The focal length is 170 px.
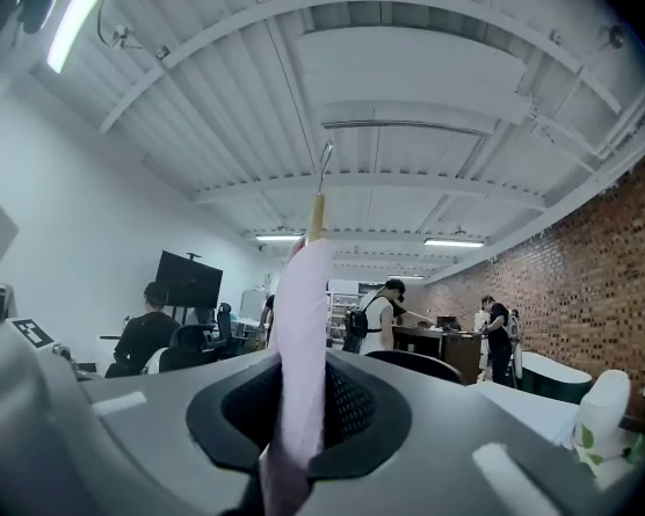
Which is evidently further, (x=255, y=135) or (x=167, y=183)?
(x=167, y=183)

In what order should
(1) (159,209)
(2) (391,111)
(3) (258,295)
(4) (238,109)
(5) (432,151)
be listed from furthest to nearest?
(3) (258,295) → (1) (159,209) → (5) (432,151) → (4) (238,109) → (2) (391,111)

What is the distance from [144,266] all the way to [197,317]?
123.4cm

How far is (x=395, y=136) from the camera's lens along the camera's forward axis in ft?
5.029

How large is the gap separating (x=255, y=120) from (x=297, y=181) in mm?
935

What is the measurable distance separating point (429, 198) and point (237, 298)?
14.509 ft

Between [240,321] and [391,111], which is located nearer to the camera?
[391,111]

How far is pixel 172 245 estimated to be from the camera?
2.270 m

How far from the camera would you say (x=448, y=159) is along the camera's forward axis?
1659mm

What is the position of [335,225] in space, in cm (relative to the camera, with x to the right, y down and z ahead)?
(27.6, -66.7, 358.4)

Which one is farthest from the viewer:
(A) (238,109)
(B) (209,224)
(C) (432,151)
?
(B) (209,224)

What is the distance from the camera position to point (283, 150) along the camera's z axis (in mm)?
1841

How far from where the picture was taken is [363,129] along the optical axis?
1513mm

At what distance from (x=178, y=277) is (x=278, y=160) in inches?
82.96

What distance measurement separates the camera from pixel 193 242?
269.8 centimetres

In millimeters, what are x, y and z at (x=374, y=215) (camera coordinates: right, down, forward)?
(927, -769, 3081)

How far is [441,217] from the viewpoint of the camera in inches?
110.78

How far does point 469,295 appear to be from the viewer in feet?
11.941

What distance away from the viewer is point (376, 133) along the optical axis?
1.541 meters

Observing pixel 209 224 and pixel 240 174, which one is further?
pixel 209 224

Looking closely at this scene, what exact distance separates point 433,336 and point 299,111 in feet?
8.577

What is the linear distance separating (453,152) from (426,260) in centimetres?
327.9

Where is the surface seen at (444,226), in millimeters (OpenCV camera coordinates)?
(2388, -621, 3089)
